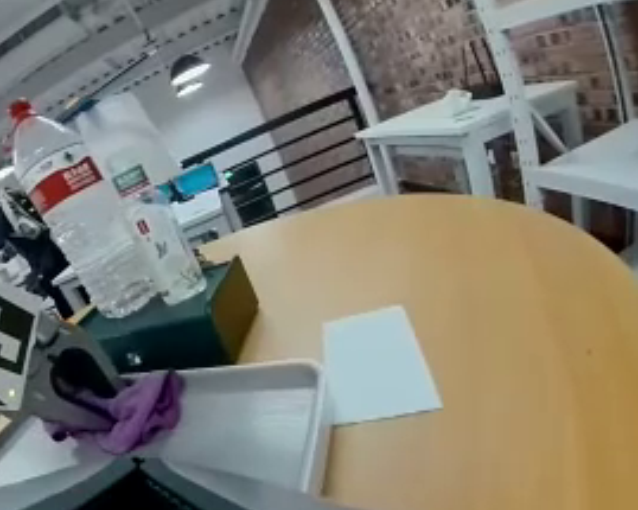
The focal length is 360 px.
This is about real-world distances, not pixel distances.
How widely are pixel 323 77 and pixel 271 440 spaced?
384.7 centimetres

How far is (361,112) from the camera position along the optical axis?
323.4cm

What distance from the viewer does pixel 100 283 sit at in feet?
1.31

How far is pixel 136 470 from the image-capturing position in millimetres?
81

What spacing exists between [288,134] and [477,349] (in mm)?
4264

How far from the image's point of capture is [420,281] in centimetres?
45.5

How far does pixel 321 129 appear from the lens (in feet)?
12.13

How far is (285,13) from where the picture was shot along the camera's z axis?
11.857ft

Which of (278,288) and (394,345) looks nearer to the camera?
(394,345)

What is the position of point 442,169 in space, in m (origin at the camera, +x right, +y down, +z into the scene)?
(0.904, -0.603, 2.790)

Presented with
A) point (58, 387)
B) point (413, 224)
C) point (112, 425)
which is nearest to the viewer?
point (58, 387)

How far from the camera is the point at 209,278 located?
17.72 inches

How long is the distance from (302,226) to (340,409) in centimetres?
52.9

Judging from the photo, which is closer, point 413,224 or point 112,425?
point 112,425

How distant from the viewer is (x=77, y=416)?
24.1 cm

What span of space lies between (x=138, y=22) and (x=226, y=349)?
4.26 meters

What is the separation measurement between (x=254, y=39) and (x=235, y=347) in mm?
5273

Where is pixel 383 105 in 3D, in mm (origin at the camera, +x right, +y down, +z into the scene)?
(578, -1211, 3109)

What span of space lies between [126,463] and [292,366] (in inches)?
9.39

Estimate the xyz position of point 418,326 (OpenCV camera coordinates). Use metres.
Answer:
(0.099, 0.067, 0.376)

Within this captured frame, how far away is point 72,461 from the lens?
0.26 meters

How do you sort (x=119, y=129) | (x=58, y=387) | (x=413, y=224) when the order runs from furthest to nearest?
(x=413, y=224), (x=119, y=129), (x=58, y=387)

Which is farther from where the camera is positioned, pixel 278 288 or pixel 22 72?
pixel 22 72
